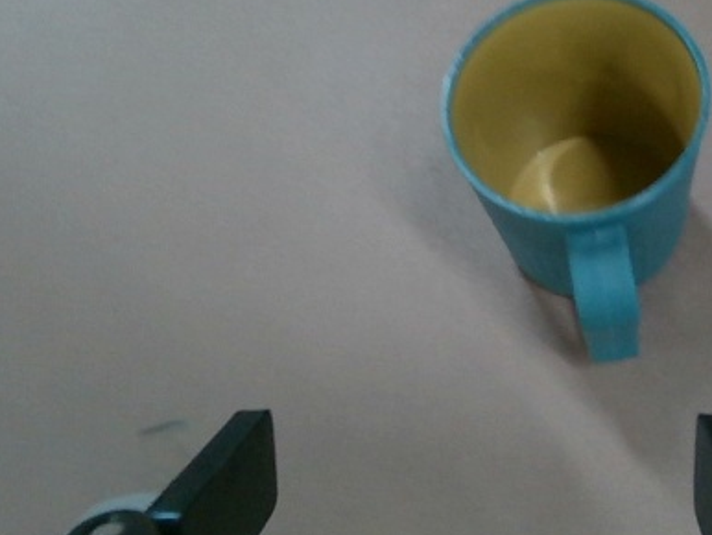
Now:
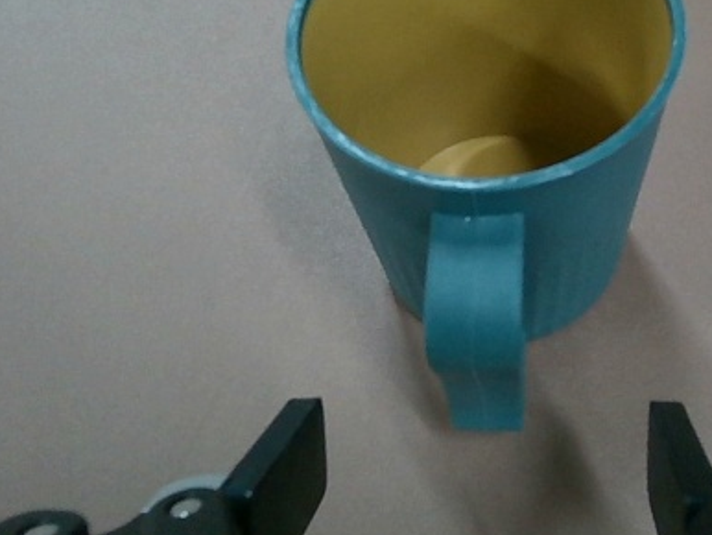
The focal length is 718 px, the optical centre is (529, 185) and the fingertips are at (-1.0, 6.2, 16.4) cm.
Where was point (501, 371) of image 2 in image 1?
[628, 326]
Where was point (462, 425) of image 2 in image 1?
[597, 357]
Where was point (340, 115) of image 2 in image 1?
[481, 167]
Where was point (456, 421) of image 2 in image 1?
[593, 355]
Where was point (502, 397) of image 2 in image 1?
[626, 339]
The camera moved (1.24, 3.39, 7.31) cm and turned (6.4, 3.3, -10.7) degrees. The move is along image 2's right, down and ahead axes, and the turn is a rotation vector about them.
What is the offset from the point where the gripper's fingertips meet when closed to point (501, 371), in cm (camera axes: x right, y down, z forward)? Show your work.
Same point in image 1: (628, 326)
Lens distortion: small
With the camera's turn undone = (628, 326) rotated by (-6.4, -3.3, 10.7) degrees = (553, 423)
Parallax in x = 553 - 501 = 52 px
Pixels from centre = 553 - 529 = 24 px
Depth = (focal length * move right - pixels from centre * move ahead) / parallax = (718 * 1.24 - 24 * 7.31) / 52 = (890.32 - 175.44) / 52 = 714.88 / 52 = 13.7 cm
Right of the camera = (x - centre x) * depth / focal length = (501 - 529) * 13.7 / 718 = -0.5 cm
Down from the camera = (y - centre y) * depth / focal length = (371 - 185) * 13.7 / 718 = 3.5 cm
From the fingertips = (right, down, depth) - fingertips = (-0.5, 3.5, 13.7) - (-1.0, 6.2, 16.4) = (0.5, -2.7, -2.7) cm
Would the fingertips close on that exact spot? no
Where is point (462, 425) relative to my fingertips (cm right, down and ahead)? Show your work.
Same point in image 1: (597, 357)
Lens distortion: small
With the camera's turn undone = (597, 357) rotated by (-6.4, -3.3, 10.7) degrees = (516, 450)
Parallax in x = 516 - 462 = 54 px
Pixels from centre = 516 - 529 = -13 px
Depth = (focal length * move right - pixels from centre * move ahead) / parallax = (718 * 1.24 - (-13) * 7.31) / 54 = (890.32 - (-95.03)) / 54 = 985.35 / 54 = 18.2 cm
Right of the camera = (x - centre x) * depth / focal length = (462 - 529) * 18.2 / 718 = -1.7 cm
Down from the camera = (y - centre y) * depth / focal length = (425 - 185) * 18.2 / 718 = 6.1 cm
From the fingertips = (right, down, depth) - fingertips = (-1.7, 6.1, 18.2) - (-1.0, 6.2, 16.4) = (-0.7, -0.1, 1.8) cm
Would the fingertips close on that exact spot? no
